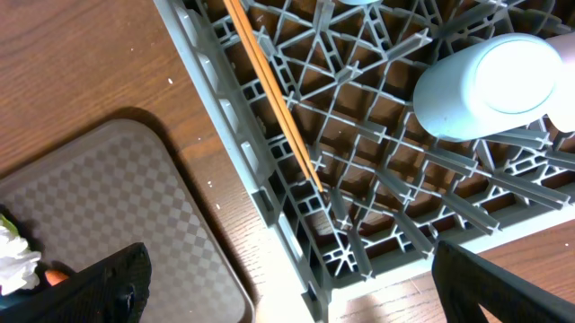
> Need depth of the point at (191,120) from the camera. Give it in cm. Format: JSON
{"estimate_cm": 32.1}
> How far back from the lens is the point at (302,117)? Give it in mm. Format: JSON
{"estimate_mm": 305}
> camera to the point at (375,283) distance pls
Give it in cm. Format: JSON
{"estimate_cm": 30.8}
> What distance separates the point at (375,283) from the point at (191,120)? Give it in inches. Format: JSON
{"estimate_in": 10.5}
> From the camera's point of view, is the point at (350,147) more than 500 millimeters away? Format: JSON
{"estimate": false}
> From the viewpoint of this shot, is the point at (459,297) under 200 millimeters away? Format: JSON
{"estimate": true}
